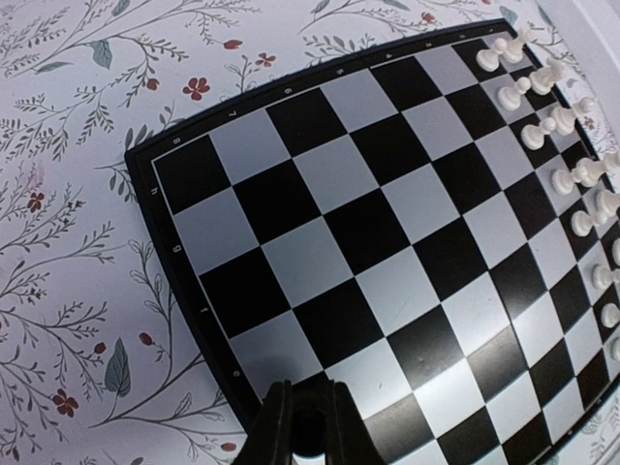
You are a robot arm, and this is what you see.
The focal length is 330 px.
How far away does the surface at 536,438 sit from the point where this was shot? 13 cm.
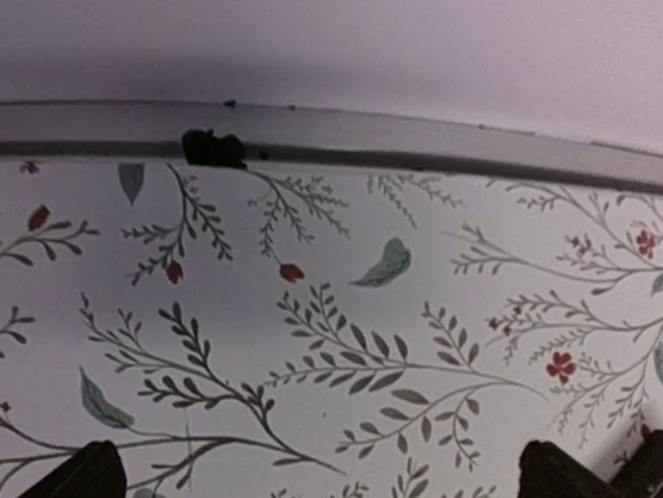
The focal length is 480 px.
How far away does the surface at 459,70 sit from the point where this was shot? 20 cm.
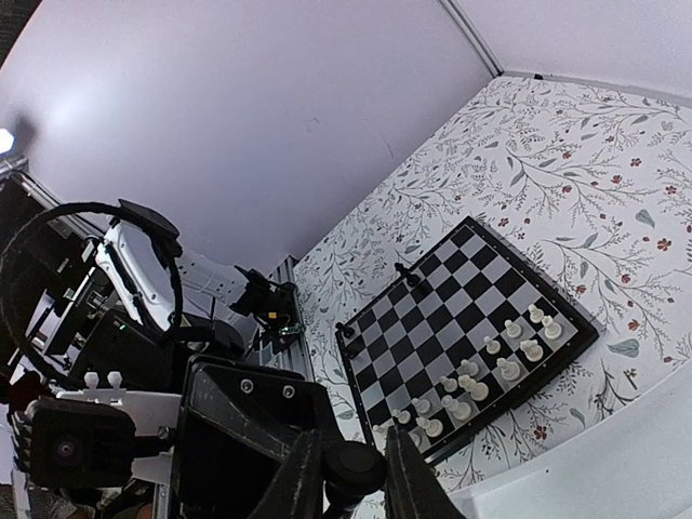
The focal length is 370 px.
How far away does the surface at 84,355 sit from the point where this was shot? 18 cm.
